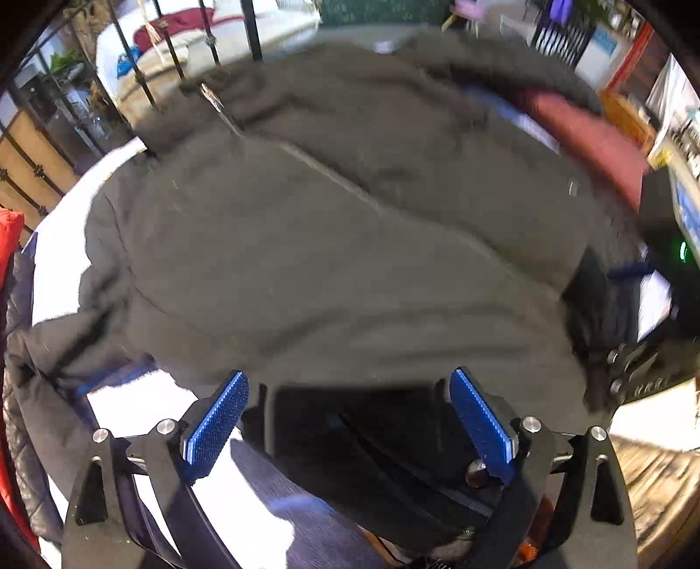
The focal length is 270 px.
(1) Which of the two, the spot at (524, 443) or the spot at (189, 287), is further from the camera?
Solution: The spot at (189, 287).
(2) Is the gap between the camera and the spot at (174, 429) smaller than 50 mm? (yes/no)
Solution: No.
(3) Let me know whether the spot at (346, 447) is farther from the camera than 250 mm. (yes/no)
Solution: No.
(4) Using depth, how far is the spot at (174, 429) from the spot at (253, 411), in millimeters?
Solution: 73 mm.
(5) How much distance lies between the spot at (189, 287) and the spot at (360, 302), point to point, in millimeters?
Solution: 111 mm.
